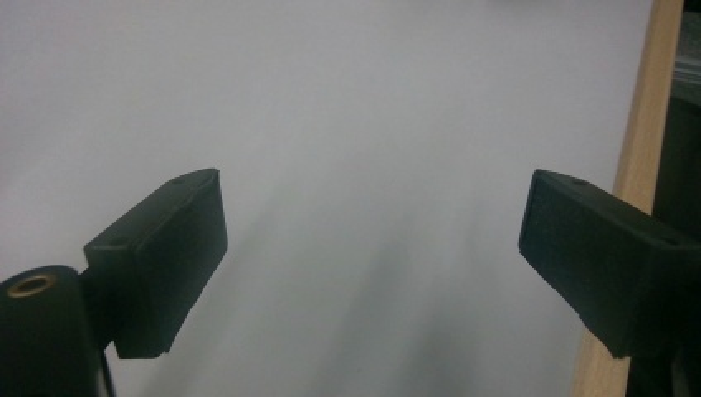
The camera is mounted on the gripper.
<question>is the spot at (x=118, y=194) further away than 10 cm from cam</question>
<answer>yes</answer>
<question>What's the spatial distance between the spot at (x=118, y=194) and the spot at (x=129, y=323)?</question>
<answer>14.8 cm</answer>
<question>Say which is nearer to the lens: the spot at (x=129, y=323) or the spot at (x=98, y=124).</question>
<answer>the spot at (x=129, y=323)</answer>
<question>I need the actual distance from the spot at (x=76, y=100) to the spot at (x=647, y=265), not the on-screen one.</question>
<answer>29.8 cm</answer>
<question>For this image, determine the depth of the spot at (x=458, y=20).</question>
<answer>22.5 cm</answer>
